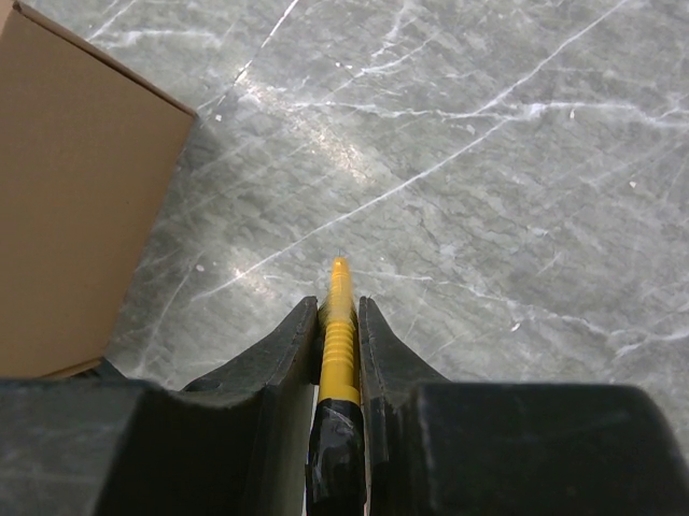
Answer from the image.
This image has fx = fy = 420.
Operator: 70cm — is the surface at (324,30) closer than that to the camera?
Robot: Yes
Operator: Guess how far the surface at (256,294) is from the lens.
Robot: 39.4cm
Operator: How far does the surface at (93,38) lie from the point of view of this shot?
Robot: 41.4cm
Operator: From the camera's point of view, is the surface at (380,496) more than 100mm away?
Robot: No
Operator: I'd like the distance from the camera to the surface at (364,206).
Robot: 38.0cm
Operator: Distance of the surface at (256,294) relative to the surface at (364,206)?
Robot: 12.8cm
